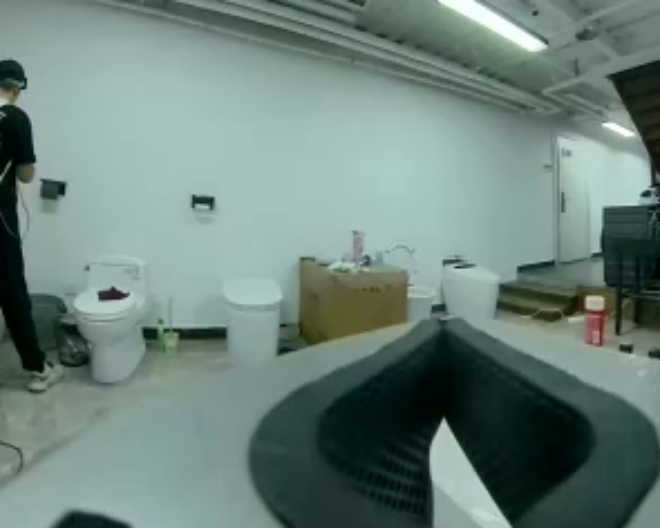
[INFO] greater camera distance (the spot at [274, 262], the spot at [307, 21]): the spot at [274, 262]
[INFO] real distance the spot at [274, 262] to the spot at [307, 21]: 2.0 m
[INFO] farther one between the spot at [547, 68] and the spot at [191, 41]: the spot at [547, 68]
